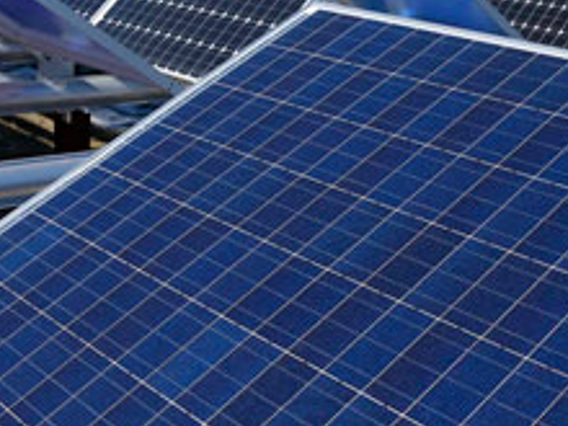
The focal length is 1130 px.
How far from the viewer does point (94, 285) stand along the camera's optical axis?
5.14 m

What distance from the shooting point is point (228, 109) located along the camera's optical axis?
629cm

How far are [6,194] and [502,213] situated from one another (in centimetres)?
491

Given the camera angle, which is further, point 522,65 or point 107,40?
point 107,40

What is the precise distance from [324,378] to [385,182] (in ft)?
4.29

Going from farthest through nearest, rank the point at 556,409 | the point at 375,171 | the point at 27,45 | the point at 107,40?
1. the point at 27,45
2. the point at 107,40
3. the point at 375,171
4. the point at 556,409

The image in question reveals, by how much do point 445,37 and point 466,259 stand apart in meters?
2.08

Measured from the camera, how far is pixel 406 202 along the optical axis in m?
5.14

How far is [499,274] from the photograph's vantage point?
458cm

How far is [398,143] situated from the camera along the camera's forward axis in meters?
5.58

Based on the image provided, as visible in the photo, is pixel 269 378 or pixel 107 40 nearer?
pixel 269 378

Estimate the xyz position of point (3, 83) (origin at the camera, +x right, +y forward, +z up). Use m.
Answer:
(-2.89, 11.69, 1.34)

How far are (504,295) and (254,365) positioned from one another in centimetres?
102

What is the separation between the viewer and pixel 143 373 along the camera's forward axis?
15.0 ft

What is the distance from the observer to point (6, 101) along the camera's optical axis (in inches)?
437

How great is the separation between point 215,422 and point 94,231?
1.62 m

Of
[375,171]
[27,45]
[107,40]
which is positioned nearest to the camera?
[375,171]

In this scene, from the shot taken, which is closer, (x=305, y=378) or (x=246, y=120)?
(x=305, y=378)

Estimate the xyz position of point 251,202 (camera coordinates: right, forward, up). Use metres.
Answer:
(-0.15, 5.45, 0.05)

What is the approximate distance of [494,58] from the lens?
6.04 metres

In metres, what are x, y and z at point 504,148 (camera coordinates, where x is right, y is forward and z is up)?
(1.04, 5.30, 0.30)

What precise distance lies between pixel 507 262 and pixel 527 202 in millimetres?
405

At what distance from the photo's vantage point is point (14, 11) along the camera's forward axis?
10.8 meters
